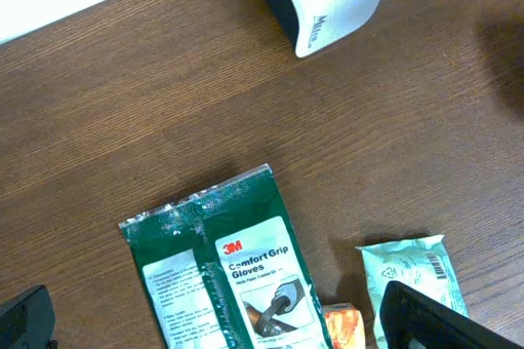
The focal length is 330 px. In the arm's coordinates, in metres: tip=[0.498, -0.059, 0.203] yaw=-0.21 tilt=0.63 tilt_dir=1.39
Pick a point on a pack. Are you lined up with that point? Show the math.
Pack: at (229, 285)
Going straight down, the gripper lands at: (221, 262)
Offset right in the picture ≈ 0.007 m
Offset up in the picture ≈ -0.018 m
Picture right, in the arm's axes = (cos(yaw), sin(yaw)) = (cos(-0.21), sin(-0.21)) = (0.978, -0.208)
Picture up, in the arm's axes = (-sin(yaw), cos(yaw)) = (0.208, 0.978)
Move = offset right · picture right + offset up · picture up = 0.007 · (0.978, -0.208) + (-0.018) · (0.208, 0.978) = (0.003, -0.019) m
New position = tip + move = (0.498, -0.059) + (0.003, -0.019) = (0.501, -0.078) m
Length of the move = √(0.003² + (-0.019)²) = 0.019 m
Lined up (within 0.02 m)? 0.019 < 0.02, so yes
